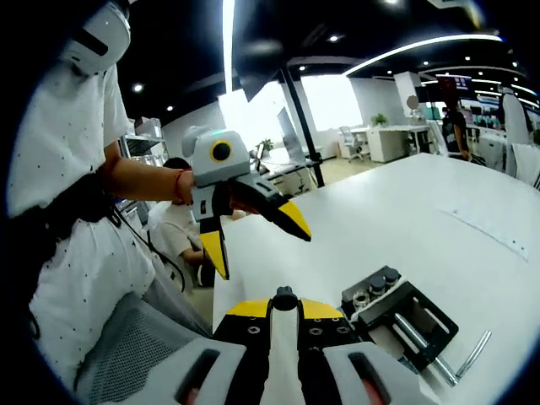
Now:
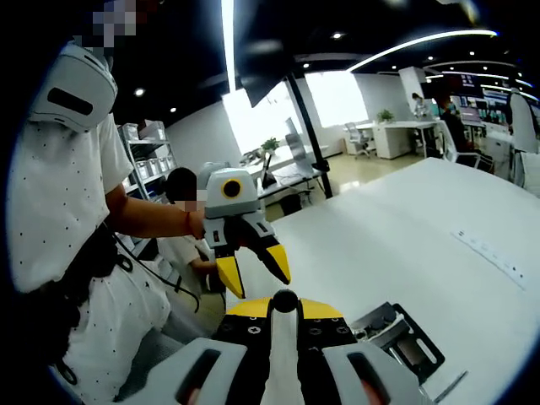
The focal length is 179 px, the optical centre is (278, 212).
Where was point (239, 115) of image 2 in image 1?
[234, 114]
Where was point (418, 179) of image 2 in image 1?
[409, 169]
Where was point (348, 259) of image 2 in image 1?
[341, 234]
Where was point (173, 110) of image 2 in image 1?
[170, 108]
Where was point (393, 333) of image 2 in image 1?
[398, 296]
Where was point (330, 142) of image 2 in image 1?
[324, 145]
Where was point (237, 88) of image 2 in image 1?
[234, 88]
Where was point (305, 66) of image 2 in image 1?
[302, 68]
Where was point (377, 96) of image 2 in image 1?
[372, 101]
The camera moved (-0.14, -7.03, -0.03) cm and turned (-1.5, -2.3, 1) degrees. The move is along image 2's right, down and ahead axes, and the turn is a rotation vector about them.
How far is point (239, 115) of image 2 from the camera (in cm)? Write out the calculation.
In image 1: (234, 114)
Lens distortion: too large to triangulate
Depth ≈ 359.5 cm
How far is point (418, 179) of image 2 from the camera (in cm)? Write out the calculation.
In image 1: (409, 169)
Lens distortion: too large to triangulate
Depth ≈ 58.3 cm
